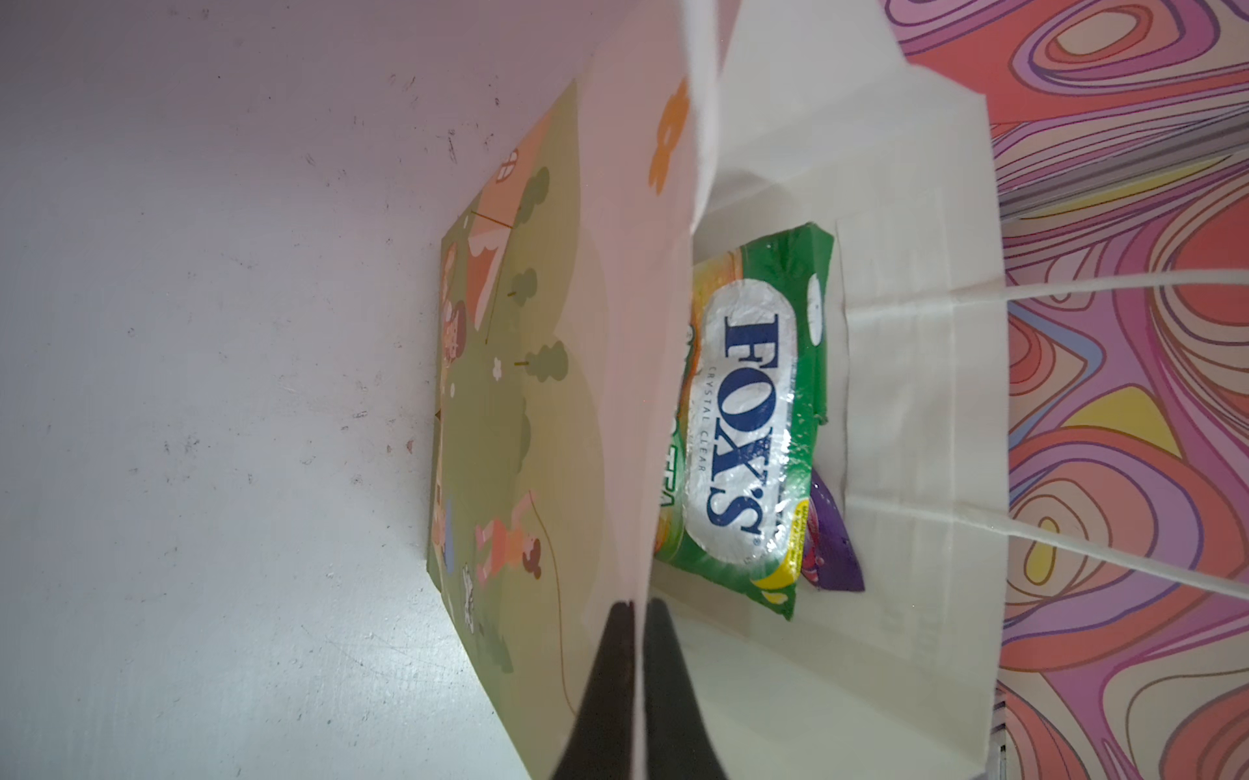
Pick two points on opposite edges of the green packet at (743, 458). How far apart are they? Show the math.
True size ≈ 12.6 cm
Edge pixels: (725, 586), (775, 234)
Size in pixels = √((775 - 725)² + (586 - 234)²) = 356 px
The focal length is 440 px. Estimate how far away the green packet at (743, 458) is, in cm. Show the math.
Depth = focal length × true size / size in pixels = 440 × 12.6 / 356 = 15.6 cm
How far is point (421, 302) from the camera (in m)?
0.301
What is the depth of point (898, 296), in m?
0.185
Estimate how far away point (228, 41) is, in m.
0.256
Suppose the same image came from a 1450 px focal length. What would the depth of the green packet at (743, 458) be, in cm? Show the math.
Depth = focal length × true size / size in pixels = 1450 × 12.6 / 356 = 51.3 cm
